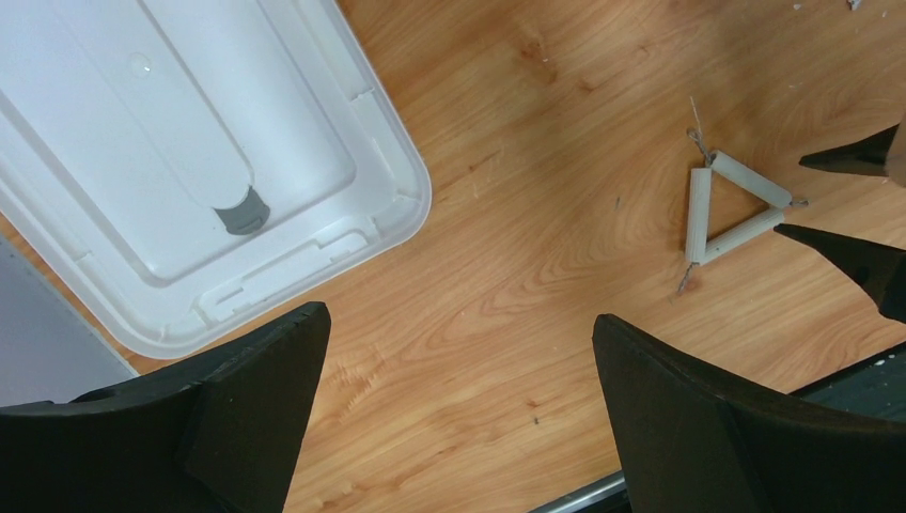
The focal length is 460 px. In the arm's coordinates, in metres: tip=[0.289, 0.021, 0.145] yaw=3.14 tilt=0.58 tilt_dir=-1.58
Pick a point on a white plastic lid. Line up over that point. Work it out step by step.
White plastic lid: pixel (202, 127)
Where the gripper would land: (461, 226)
Gap right in the image ≈ -0.145 m
Gap up in the image ≈ 0.057 m
Image right, in the arm's axes = (cos(yaw), sin(yaw)) = (cos(3.14), sin(3.14)) = (-1.000, 0.002)
Image up, in the arm's axes = (-sin(yaw), cos(yaw)) = (-0.002, -1.000)
Move = gap right * image right + gap up * image up = -0.145 * (-1.000, 0.002) + 0.057 * (-0.002, -1.000) = (0.145, -0.057) m
New position = tip + move = (0.289, 0.021) + (0.145, -0.057) = (0.434, -0.036) m
Length of the move = sqrt(0.145^2 + (-0.057)^2) = 0.156 m
Lined up already (within 0.02 m)? 0.156 >= 0.02, so no
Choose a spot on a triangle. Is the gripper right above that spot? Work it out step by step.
Triangle: pixel (703, 250)
Where the gripper would land: (461, 226)
Gap right in the image ≈ 0.144 m
Gap up in the image ≈ -0.010 m
Image right, in the arm's axes = (cos(yaw), sin(yaw)) = (cos(3.14), sin(3.14)) = (-1.000, 0.002)
Image up, in the arm's axes = (-sin(yaw), cos(yaw)) = (-0.002, -1.000)
Move = gap right * image right + gap up * image up = 0.144 * (-1.000, 0.002) + (-0.010) * (-0.002, -1.000) = (-0.144, 0.010) m
New position = tip + move = (0.289, 0.021) + (-0.144, 0.010) = (0.145, 0.031) m
Length of the move = sqrt((-0.144)^2 + 0.010^2) = 0.144 m
Lined up (within 0.02 m)? 0.144 >= 0.02, so no
